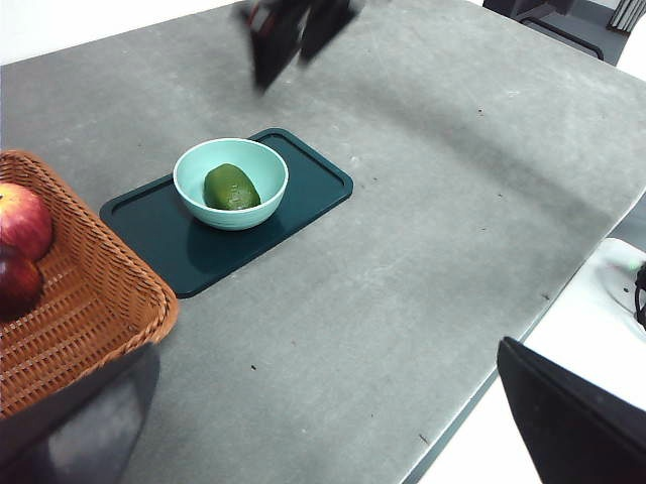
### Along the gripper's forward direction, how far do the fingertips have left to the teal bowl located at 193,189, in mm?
401 mm.

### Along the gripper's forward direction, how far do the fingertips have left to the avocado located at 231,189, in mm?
384 mm.

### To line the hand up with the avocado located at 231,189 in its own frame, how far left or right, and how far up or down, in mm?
Left 109 mm, down 50 mm.

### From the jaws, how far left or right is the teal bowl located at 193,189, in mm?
Left 156 mm.

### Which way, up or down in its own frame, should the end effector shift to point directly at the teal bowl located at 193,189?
Down.

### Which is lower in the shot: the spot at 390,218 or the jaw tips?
The jaw tips.

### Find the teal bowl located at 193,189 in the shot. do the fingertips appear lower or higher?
Lower.

